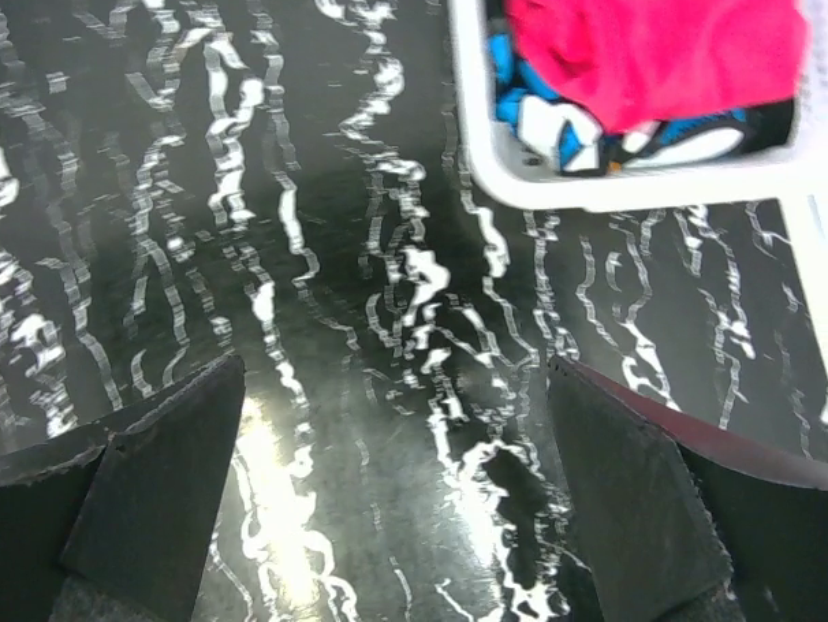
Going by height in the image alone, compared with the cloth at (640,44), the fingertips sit lower.
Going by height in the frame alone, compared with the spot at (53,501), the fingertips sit higher.
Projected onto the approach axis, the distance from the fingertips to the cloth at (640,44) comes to 230mm.
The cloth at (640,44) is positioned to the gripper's right.
